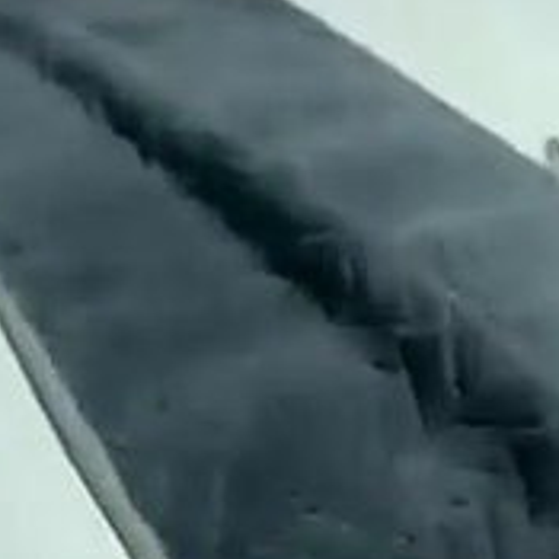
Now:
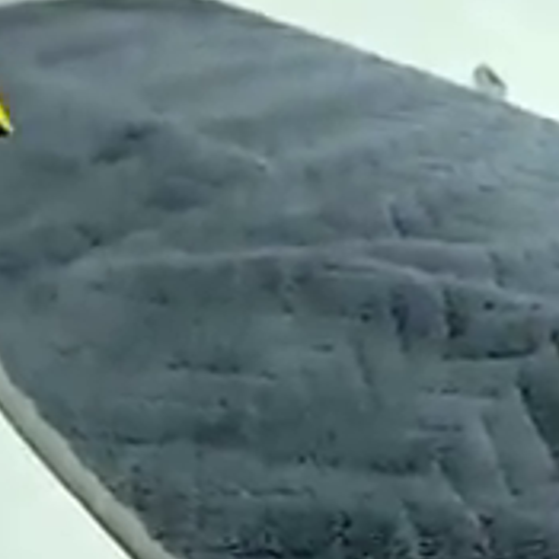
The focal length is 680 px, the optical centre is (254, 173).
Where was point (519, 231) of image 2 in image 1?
out of view
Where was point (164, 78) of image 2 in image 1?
[212, 90]
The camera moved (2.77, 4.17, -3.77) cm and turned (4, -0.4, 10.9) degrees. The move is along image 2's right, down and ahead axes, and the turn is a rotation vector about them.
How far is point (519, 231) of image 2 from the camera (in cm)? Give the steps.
Same point in image 1: out of view, so can't triangulate
Estimated depth ≈ 25.1 cm
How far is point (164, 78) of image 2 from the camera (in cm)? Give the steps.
Same point in image 1: (212, 90)
Lens distortion: small
Corrected for the turn = (212, 90) rotated by (-4, 0.4, -10.9) degrees = (207, 147)
Disparity in y = 147 − 78 = 69 px
Pixels from centre = 147 − 173 = -26 px
Depth = (focal length × move down − pixels from centre × move ahead) ÷ disparity = (680 × 4.17 − (-26) × (-3.77)) ÷ 69 = (2835.6 − 98.02) ÷ 69 = 2737.58 ÷ 69 = 39.7 cm
